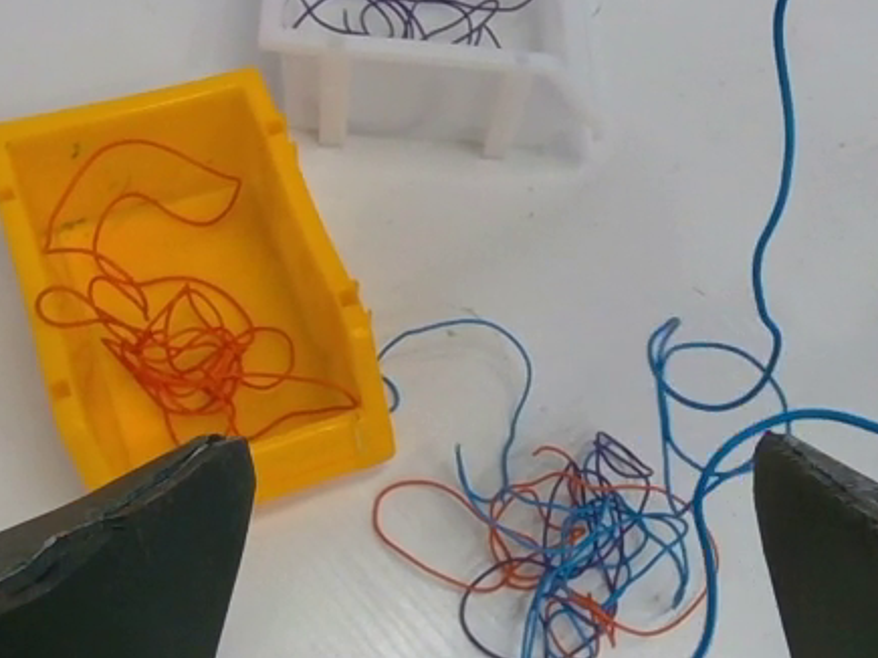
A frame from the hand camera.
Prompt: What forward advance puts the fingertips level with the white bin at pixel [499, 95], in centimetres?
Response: 30.0

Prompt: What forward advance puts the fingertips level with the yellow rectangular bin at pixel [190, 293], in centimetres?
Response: 20.7

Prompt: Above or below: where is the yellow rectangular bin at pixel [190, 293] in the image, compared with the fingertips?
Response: above

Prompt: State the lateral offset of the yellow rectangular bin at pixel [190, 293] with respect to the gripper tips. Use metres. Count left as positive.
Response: +0.152

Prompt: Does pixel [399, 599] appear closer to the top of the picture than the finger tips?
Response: no

